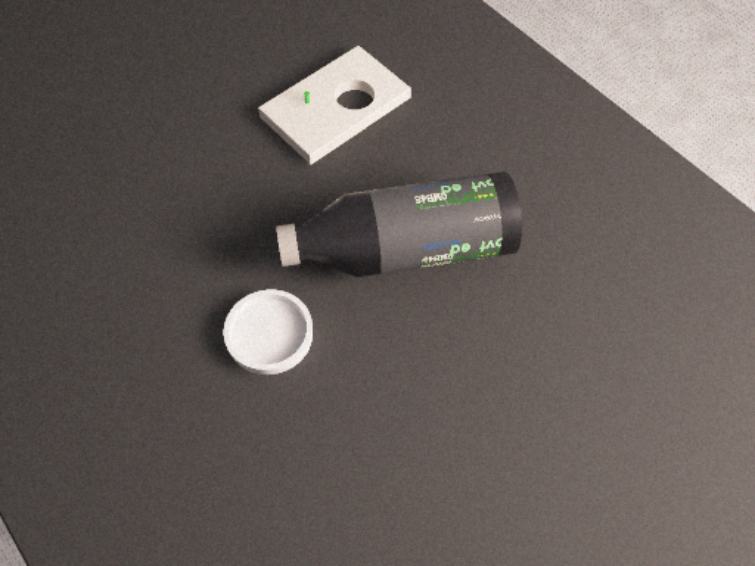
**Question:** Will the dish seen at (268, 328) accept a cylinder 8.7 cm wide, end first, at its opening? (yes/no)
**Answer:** no

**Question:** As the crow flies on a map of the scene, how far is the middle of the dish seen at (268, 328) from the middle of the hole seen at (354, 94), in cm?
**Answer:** approx. 23.2 cm

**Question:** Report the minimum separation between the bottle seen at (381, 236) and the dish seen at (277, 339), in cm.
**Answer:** approx. 1.8 cm

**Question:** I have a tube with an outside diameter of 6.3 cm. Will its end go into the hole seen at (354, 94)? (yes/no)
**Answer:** no

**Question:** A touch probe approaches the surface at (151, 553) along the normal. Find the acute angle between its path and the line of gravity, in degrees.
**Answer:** approx. 0°

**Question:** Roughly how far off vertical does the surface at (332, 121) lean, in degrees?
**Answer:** approx. 90°

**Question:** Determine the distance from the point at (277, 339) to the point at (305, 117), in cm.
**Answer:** approx. 20.4 cm

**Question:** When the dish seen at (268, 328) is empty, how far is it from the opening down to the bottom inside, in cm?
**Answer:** approx. 0.8 cm

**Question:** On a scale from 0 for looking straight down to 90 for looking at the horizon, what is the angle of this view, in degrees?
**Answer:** approx. 29°

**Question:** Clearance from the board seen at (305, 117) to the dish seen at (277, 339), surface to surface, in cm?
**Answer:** approx. 12.7 cm

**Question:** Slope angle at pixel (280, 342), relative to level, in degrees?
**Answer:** approx. 0°

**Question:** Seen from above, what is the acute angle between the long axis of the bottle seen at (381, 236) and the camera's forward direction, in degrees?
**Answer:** approx. 78°

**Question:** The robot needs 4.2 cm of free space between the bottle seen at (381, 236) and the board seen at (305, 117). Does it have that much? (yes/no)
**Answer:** yes

